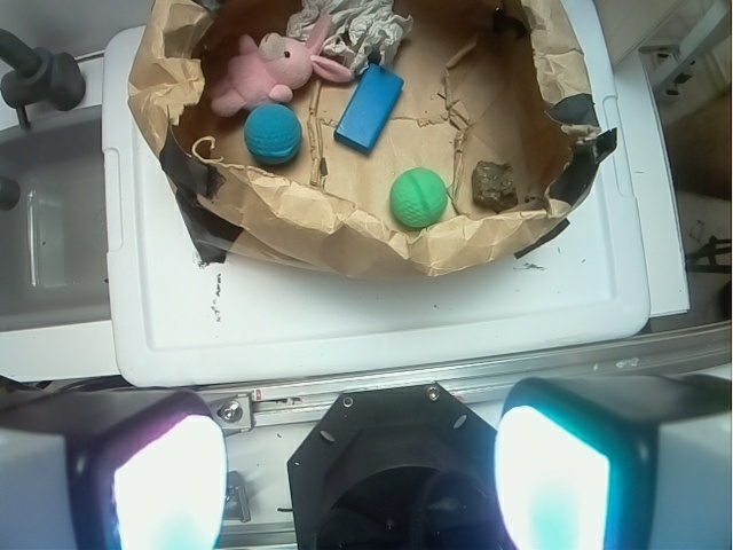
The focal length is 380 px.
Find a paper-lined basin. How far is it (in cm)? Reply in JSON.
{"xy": [332, 224], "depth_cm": 17.0}
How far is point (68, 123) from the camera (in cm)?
27.9
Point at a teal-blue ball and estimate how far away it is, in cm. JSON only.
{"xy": [273, 134], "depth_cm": 24.2}
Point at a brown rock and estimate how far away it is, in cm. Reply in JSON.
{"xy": [495, 185], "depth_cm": 25.2}
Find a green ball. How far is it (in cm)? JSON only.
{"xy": [418, 197], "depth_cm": 24.4}
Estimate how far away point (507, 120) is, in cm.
26.5
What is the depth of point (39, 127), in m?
0.280
